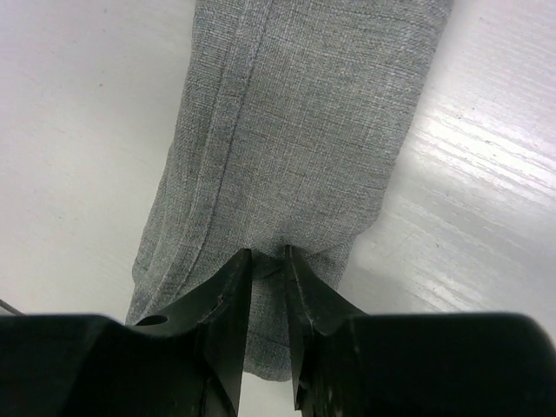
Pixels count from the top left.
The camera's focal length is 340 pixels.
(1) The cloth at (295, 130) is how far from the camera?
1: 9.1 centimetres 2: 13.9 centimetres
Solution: 2: 13.9 centimetres
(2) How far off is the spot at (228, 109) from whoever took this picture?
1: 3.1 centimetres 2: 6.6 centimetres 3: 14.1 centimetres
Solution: 3: 14.1 centimetres
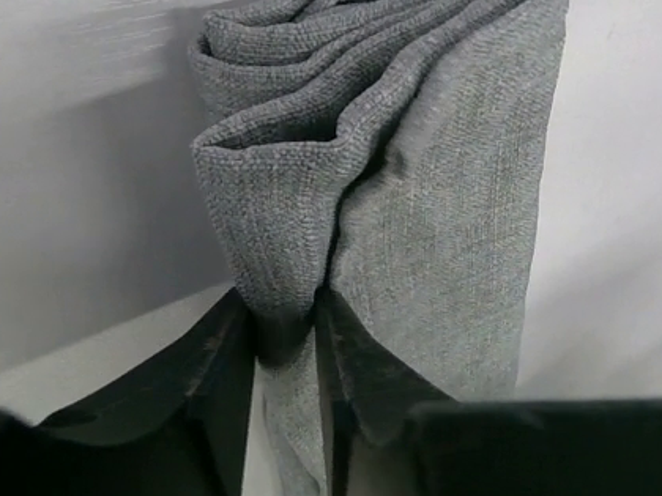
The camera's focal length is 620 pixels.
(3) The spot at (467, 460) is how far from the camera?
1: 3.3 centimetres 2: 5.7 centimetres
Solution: 1: 3.3 centimetres
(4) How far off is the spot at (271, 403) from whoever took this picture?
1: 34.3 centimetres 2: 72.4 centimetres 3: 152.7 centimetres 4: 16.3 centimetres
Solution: 4: 16.3 centimetres
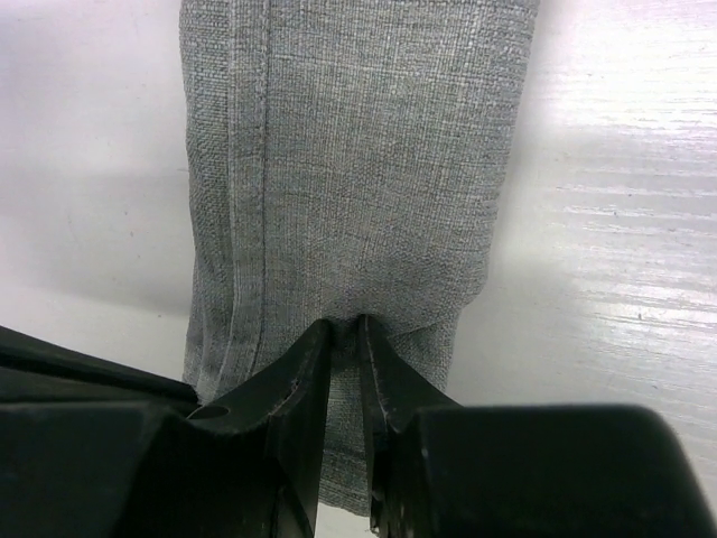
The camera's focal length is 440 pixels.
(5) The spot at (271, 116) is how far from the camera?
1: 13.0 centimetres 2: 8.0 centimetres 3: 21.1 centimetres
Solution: 1: 13.0 centimetres
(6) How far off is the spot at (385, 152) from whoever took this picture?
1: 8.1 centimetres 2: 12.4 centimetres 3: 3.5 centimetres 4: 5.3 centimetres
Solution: 2: 12.4 centimetres
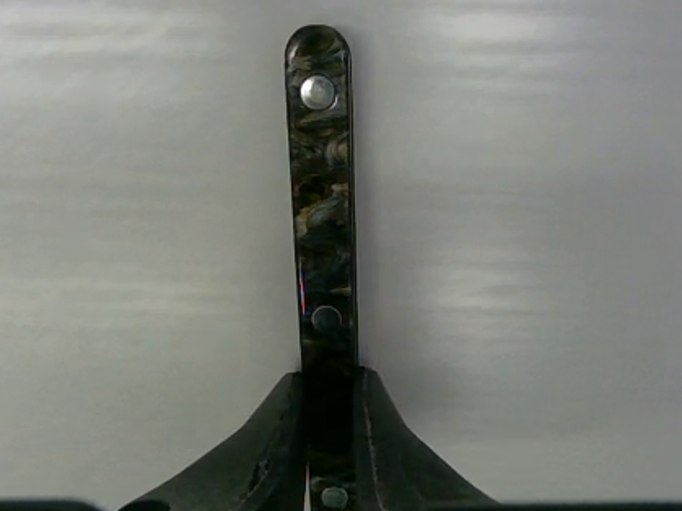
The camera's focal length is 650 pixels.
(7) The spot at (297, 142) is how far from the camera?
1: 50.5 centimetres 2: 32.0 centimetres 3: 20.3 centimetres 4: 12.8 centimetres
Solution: 4: 12.8 centimetres
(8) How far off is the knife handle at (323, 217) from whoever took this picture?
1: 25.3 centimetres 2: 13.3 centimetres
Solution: 2: 13.3 centimetres
